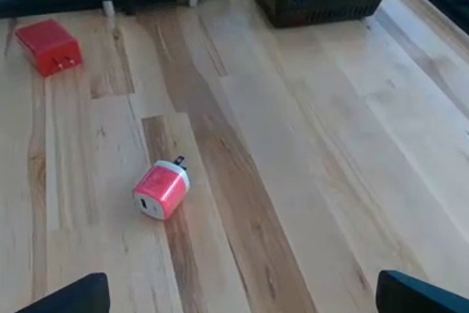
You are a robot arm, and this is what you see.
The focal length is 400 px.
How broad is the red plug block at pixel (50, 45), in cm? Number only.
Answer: 4.9
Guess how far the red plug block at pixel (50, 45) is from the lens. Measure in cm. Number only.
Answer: 40.4
